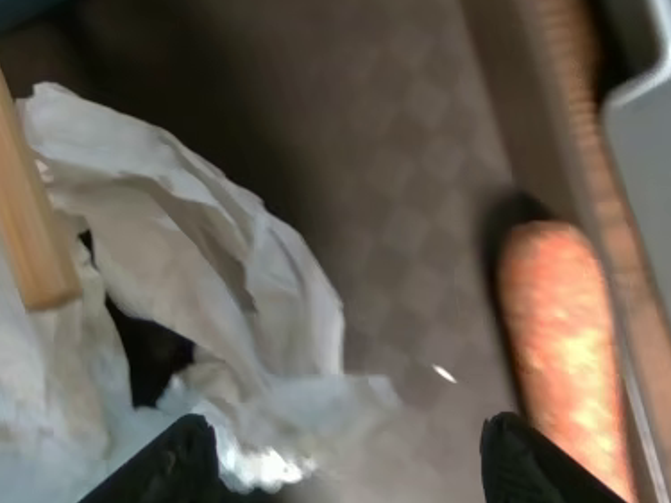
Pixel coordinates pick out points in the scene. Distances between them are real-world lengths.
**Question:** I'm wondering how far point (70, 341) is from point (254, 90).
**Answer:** about 7.9 cm

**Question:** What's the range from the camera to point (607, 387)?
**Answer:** about 15.3 cm

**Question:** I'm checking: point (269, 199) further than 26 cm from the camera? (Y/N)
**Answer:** N

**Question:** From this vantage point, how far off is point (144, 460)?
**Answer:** about 7.5 cm

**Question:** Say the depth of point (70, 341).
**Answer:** about 11.8 cm

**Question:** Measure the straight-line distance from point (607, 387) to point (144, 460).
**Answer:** about 12.4 cm

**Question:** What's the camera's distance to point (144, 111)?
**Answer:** about 14.9 cm

